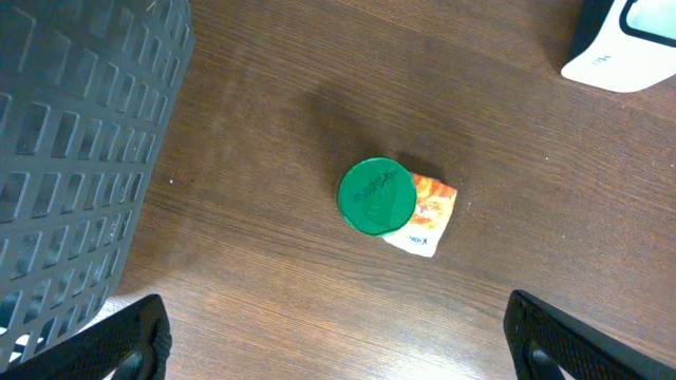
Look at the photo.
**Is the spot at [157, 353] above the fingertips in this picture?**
No.

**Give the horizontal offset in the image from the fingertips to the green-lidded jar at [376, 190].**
Best guess: 3.1 cm right.

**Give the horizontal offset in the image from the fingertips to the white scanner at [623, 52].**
Best guess: 26.6 cm right.

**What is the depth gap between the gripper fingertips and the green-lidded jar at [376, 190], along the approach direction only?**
18.6 cm or so.

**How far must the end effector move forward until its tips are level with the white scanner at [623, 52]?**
It's 27.2 cm.

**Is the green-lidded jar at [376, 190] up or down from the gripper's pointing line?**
Move down.

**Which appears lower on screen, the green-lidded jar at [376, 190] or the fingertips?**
The fingertips are lower in the camera image.

